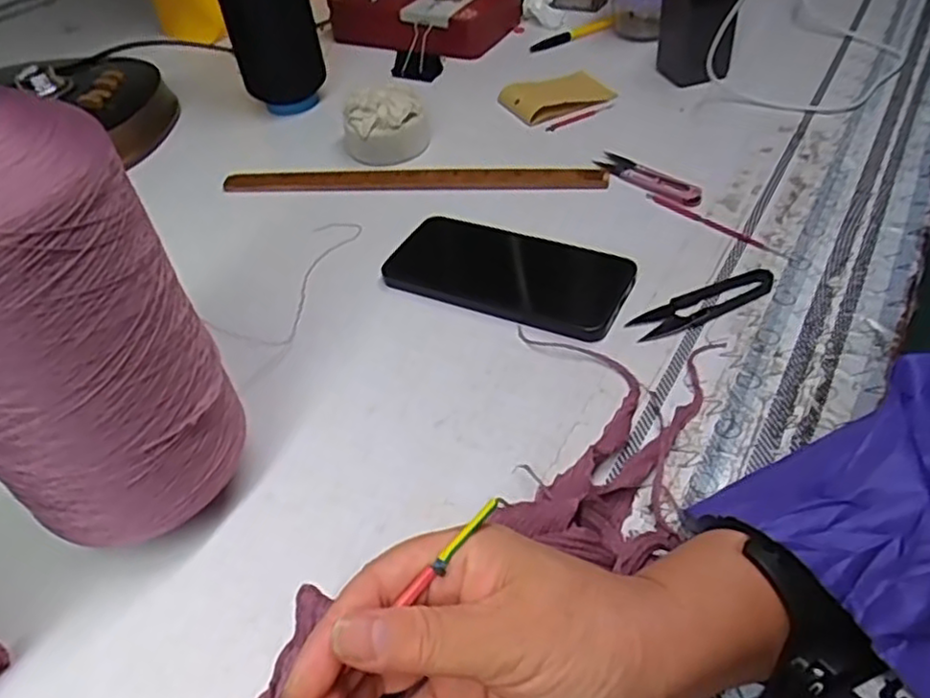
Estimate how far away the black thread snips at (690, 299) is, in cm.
43.3
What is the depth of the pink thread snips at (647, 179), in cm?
53.7
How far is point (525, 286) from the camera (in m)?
0.464
